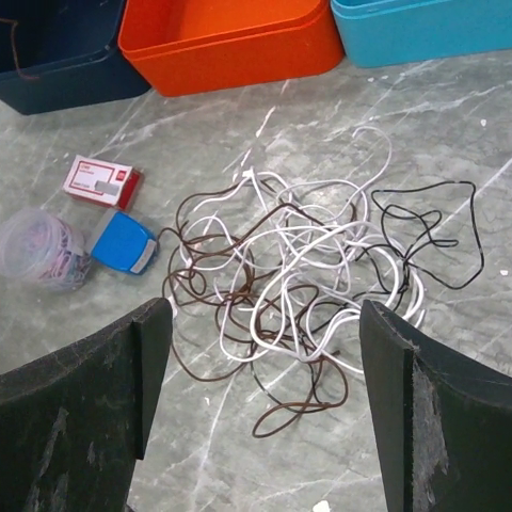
Moving the small red-and-white box at pixel (102, 181) which way, left or right, would make it less off-centre in the picture? right
If the camera pans left, does the dark blue bin at pixel (75, 63) leave the frame earlier or later than whatever is at the centre right now? later
